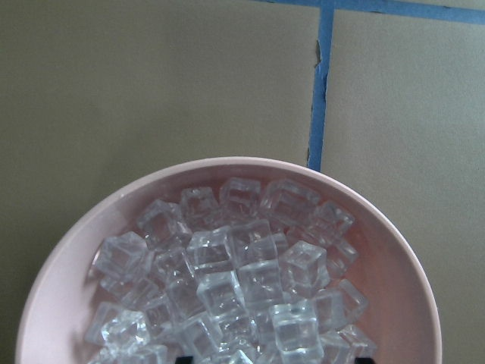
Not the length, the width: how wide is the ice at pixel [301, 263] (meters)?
0.027
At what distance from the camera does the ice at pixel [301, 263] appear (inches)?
8.1
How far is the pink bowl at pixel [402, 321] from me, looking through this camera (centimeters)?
19.4
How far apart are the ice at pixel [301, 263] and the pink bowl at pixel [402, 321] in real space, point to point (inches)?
2.5
